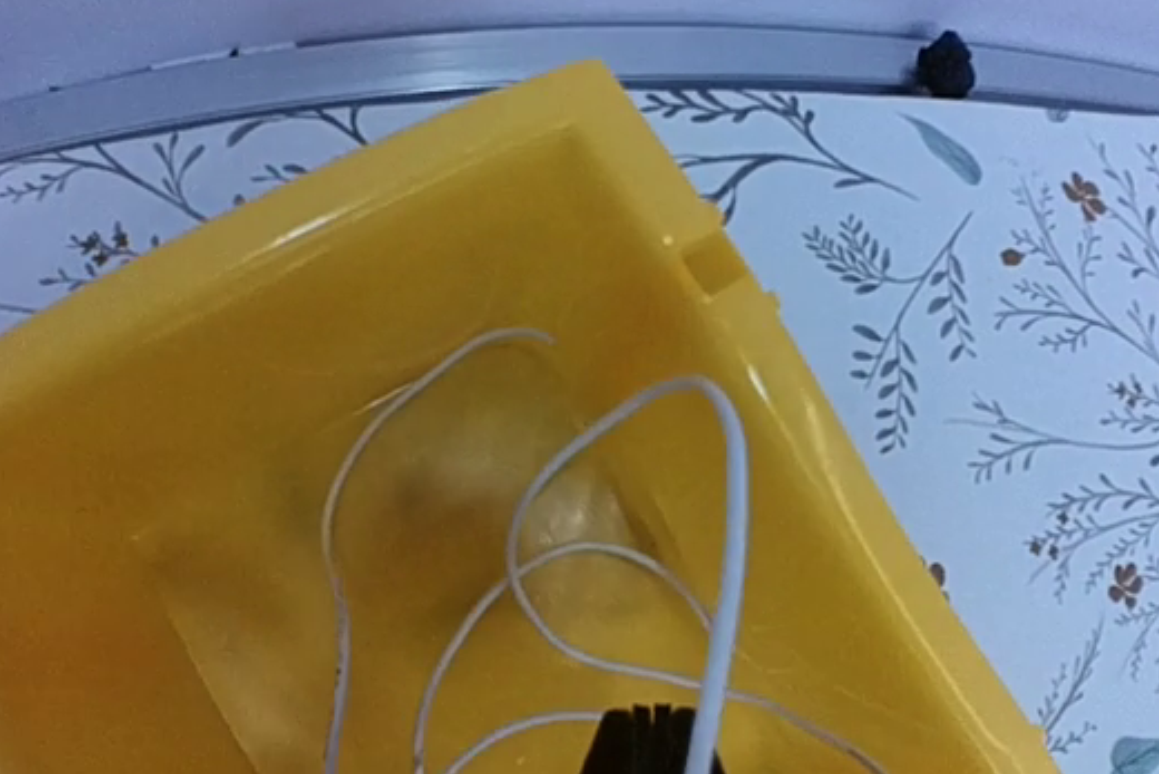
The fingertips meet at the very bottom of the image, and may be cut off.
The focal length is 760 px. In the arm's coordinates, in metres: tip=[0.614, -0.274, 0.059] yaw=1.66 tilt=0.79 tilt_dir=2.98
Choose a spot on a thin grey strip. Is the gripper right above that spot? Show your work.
Thin grey strip: at (651, 56)
Going straight down, the gripper lands at: (586, 689)
Gap right in the picture ~ 0.018 m
Gap up in the picture ~ 0.169 m
Picture right, in the arm's axes = (cos(yaw), sin(yaw)) = (cos(1.66), sin(1.66)) = (-0.089, 0.996)
Picture up, in the arm's axes = (-sin(yaw), cos(yaw)) = (-0.996, -0.089)
Move = gap right * picture right + gap up * picture up = 0.018 * (-0.089, 0.996) + 0.169 * (-0.996, -0.089) = (-0.170, 0.003) m
Target = tip + move = (0.614, -0.274) + (-0.170, 0.003) = (0.444, -0.271) m
Distance to move = sqrt((-0.170)**2 + 0.003**2) = 0.170 m
Lined up (within 0.02 m)? 0.170 >= 0.02, so no
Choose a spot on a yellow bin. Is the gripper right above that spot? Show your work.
Yellow bin: at (148, 440)
Going straight down, the gripper lands at: (586, 689)
Gap right in the picture ~ -0.074 m
Gap up in the picture ~ 0.037 m
Picture right, in the arm's axes = (cos(yaw), sin(yaw)) = (cos(1.66), sin(1.66)) = (-0.089, 0.996)
Picture up, in the arm's axes = (-sin(yaw), cos(yaw)) = (-0.996, -0.089)
Move = gap right * picture right + gap up * picture up = -0.074 * (-0.089, 0.996) + 0.037 * (-0.996, -0.089) = (-0.030, -0.077) m
Target = tip + move = (0.614, -0.274) + (-0.030, -0.077) = (0.584, -0.351) m
Distance to move = sqrt((-0.030)**2 + (-0.077)**2) = 0.083 m
Lined up (within 0.02 m)? 0.083 >= 0.02, so no
